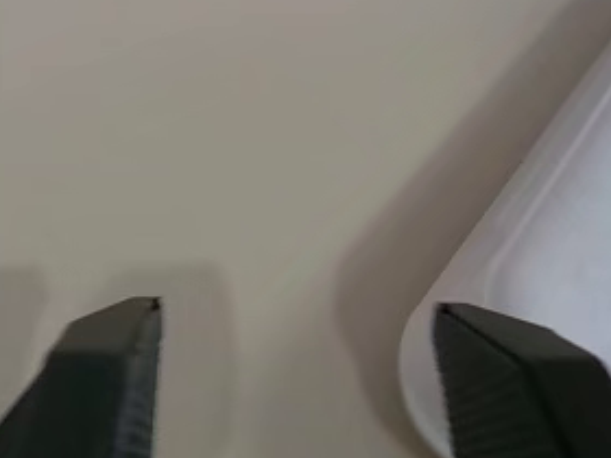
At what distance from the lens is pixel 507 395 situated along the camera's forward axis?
7.9 cm

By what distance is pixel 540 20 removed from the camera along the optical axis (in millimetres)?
203

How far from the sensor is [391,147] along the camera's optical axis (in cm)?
16.5

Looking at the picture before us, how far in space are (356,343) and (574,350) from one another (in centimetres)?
6.1

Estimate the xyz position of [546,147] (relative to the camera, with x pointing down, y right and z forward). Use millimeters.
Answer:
(-15, 44, 163)

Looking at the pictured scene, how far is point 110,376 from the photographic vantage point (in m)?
0.074

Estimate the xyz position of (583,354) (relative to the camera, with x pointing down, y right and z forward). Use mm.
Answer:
(12, 26, 82)

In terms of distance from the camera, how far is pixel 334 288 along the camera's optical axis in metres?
0.144

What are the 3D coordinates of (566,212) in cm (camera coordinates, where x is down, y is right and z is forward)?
(-0.3, 4.3, 14.5)

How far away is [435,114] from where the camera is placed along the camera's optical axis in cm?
17.5

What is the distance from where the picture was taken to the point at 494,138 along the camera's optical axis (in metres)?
0.180

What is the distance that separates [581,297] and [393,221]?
3.6 cm

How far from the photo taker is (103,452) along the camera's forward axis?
6.6 cm

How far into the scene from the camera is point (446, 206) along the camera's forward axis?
0.165 meters
